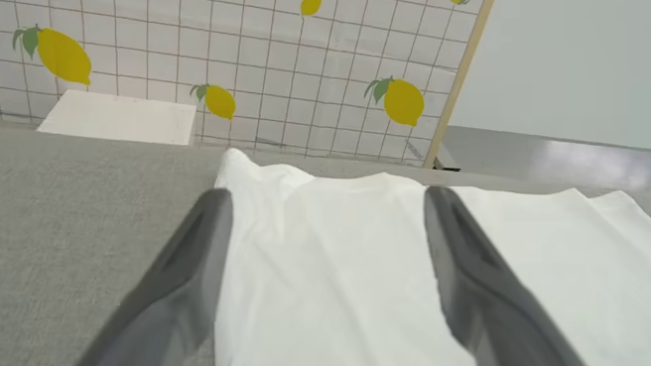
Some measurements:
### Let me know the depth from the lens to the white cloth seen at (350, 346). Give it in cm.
around 23 cm

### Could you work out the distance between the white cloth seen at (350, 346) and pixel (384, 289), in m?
around 0.04 m

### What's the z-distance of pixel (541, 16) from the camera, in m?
around 0.97 m

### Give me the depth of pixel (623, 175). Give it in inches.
around 48 in

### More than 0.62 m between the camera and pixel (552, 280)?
no

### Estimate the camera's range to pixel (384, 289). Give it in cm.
around 27 cm

